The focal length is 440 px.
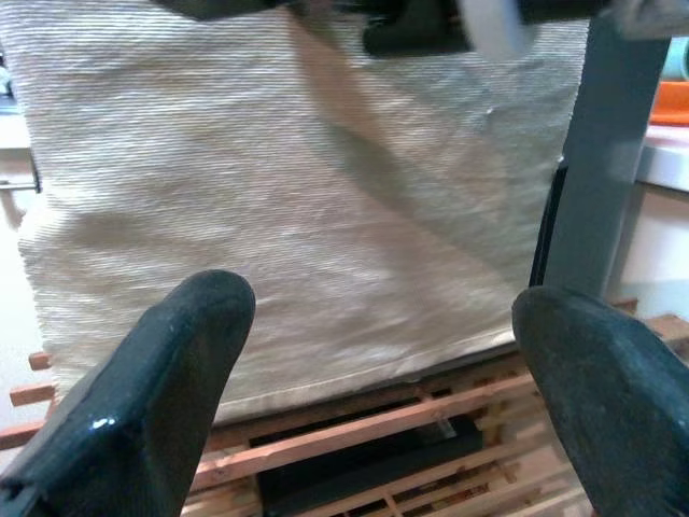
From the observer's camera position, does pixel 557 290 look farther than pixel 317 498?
No

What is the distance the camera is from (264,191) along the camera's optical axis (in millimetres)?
241

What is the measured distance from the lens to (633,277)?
1.582ft

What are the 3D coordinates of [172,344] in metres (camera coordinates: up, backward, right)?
(-0.013, -0.066, -0.027)

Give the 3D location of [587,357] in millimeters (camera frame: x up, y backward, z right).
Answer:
(-17, -72, 40)

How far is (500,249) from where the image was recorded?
0.326 meters

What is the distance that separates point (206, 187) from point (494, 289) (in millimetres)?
230

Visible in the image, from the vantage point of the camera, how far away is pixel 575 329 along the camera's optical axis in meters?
0.077

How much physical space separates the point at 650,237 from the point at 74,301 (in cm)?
52.2

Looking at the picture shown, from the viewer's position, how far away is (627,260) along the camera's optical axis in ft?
1.594

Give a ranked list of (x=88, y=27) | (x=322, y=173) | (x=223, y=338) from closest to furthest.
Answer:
1. (x=223, y=338)
2. (x=88, y=27)
3. (x=322, y=173)

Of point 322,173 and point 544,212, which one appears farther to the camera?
point 544,212

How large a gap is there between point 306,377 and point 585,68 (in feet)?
0.910

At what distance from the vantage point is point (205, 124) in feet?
0.712

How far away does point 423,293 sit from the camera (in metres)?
0.316

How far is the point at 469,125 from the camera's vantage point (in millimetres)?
267

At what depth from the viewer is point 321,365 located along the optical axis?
1.008 feet

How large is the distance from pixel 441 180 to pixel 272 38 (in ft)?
0.425

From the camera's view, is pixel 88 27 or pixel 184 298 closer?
pixel 184 298

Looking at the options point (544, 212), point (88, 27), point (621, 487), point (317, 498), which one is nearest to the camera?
point (621, 487)

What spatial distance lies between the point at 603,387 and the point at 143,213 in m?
0.218

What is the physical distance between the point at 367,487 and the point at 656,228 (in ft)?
1.326

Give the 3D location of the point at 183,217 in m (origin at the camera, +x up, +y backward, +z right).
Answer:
(0.021, -0.232, -0.088)
